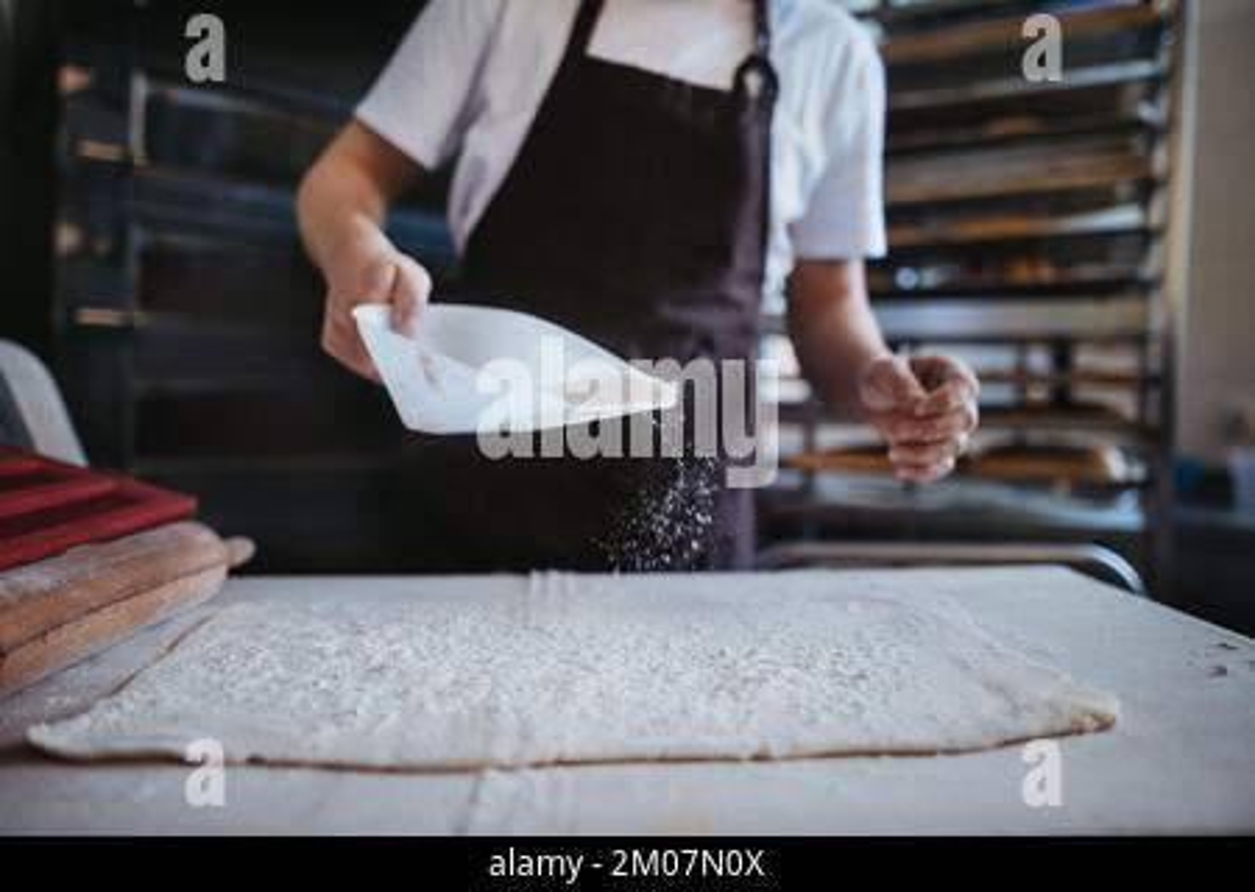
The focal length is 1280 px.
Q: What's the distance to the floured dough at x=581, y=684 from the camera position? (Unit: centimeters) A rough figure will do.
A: ~81 cm.
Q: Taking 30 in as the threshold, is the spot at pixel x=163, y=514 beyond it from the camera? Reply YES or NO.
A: YES.
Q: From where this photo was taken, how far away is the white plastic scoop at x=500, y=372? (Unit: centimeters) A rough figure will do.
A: ~95 cm.
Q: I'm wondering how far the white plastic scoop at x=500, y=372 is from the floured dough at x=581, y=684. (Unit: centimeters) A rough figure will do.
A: ~26 cm.
